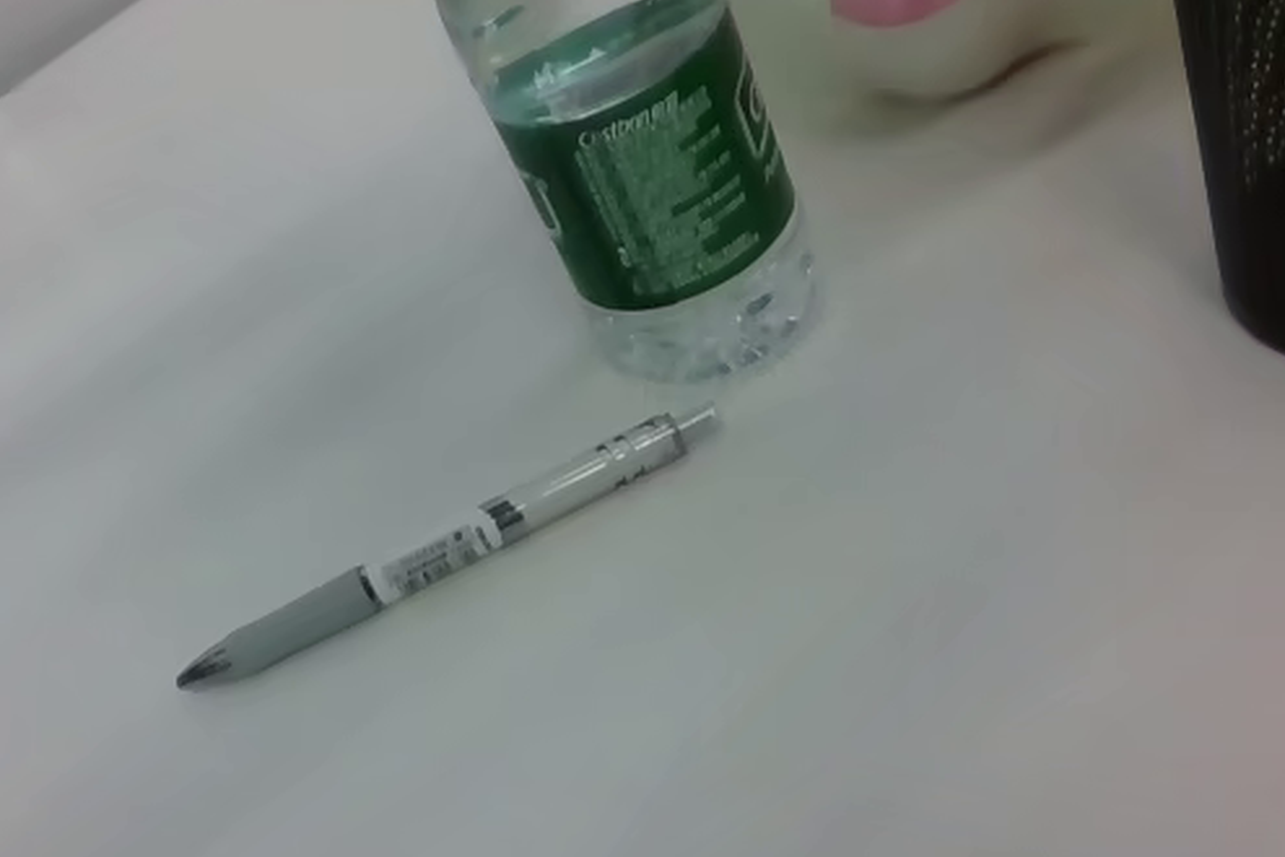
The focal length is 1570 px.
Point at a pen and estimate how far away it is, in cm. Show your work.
Location: (655, 442)
Opposite edges: (179, 687), (715, 413)
Span in the image = sqrt((715 - 179)^2 + (687 - 413)^2) = 602 px
True span: about 15.0 cm
Depth = focal length * true span / span in the image = 1570 * 15.0 / 602 = 39.1 cm
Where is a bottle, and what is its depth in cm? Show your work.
Location: (593, 32)
Opposite edges: (520, 169), (755, 86)
Span in the image = sqrt((755 - 520)^2 + (169 - 86)^2) = 249 px
True span: about 5.6 cm
Depth = focal length * true span / span in the image = 1570 * 5.6 / 249 = 35.3 cm
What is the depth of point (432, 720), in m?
0.353
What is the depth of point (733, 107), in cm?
35.0
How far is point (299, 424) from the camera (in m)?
0.464
